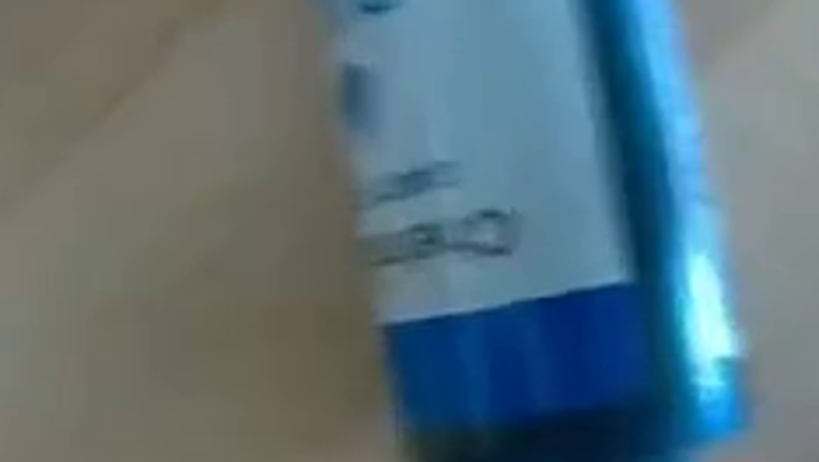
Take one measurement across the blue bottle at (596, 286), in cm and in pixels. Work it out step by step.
Real size ≈ 3.2 cm
Endpoints: (379, 328), (726, 262)
Size in pixels = √((726 − 379)² + (328 − 262)²) = 353 px
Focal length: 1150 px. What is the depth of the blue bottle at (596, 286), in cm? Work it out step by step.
Distance = focal length × real size ÷ size in pixels = 1150 × 3.2 ÷ 353 = 10.4 cm
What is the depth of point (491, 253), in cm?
9.9
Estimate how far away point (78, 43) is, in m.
0.122
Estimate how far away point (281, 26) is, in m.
0.126
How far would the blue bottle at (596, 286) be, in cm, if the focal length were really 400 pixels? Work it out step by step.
Distance = focal length × real size ÷ size in pixels = 400 × 3.2 ÷ 353 = 3.6 cm
